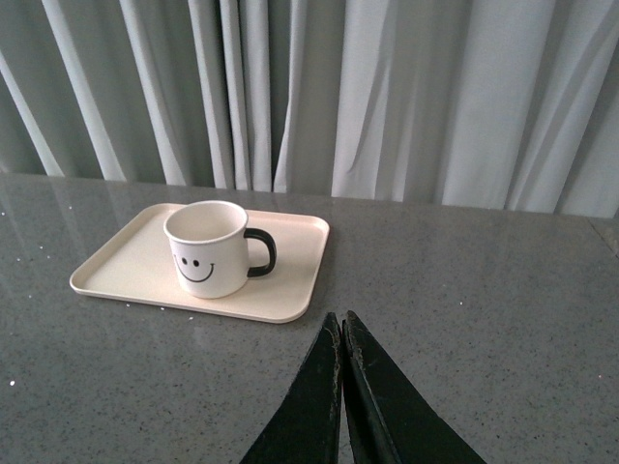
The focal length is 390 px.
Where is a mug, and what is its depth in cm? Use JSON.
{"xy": [207, 271], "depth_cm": 42.9}
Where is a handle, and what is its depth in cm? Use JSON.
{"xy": [258, 234], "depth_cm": 44.4}
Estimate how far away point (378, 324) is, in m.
0.426
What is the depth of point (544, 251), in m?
0.543
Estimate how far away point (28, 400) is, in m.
0.348
